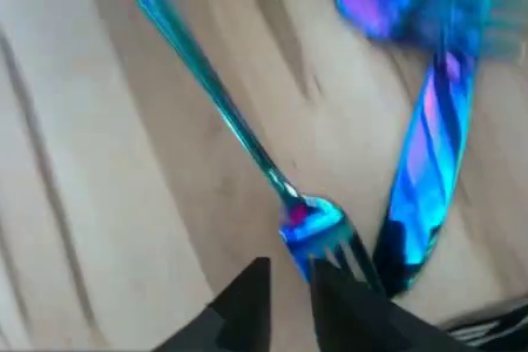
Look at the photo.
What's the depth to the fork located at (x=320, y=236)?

5.3 inches

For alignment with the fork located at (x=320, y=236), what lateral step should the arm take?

0.4 inches to the right

